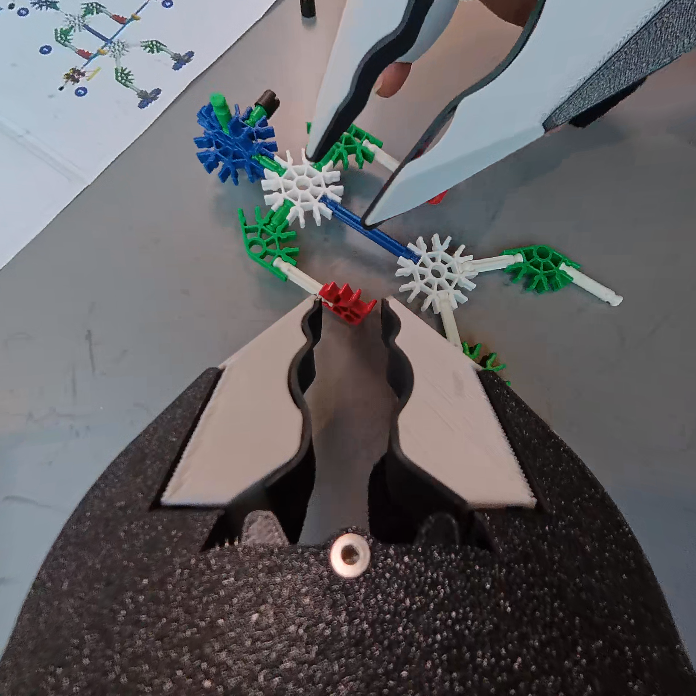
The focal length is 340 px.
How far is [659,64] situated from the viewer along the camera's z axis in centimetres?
8.5

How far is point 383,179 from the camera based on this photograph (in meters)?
0.18

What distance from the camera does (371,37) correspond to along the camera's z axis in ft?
0.34

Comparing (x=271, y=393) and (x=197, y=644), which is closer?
(x=197, y=644)

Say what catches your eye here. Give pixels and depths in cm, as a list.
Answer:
- toy model (301, 189): 16.6 cm
- grey table (612, 437): 15.4 cm

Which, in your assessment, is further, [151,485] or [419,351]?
[419,351]

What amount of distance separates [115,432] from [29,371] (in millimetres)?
51

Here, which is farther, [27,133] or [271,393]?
[27,133]

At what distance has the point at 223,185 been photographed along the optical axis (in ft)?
0.59

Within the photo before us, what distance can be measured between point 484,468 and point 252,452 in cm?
4.8

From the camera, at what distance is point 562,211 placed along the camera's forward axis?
0.18 m

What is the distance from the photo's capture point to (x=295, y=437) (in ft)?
0.25

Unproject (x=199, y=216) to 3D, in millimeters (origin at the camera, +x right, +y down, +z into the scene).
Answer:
(-76, -68, 177)

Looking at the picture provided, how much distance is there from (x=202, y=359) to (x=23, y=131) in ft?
0.54

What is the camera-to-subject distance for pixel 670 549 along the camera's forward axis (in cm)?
14.4

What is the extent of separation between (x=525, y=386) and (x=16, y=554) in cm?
22.8

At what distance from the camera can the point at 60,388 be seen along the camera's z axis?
160 millimetres

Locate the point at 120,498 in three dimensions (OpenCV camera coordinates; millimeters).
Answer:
(-42, 27, 65)
